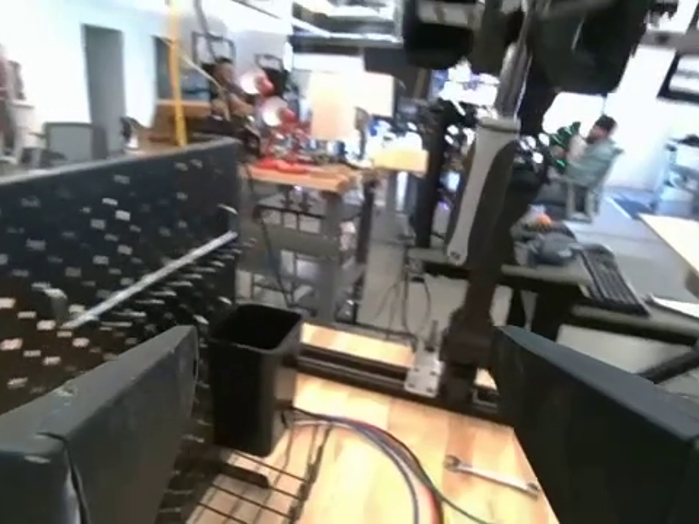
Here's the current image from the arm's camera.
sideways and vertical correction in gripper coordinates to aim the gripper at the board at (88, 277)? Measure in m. 0.156 to the left / 0.057 down
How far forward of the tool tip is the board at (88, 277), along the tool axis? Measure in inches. 7.6
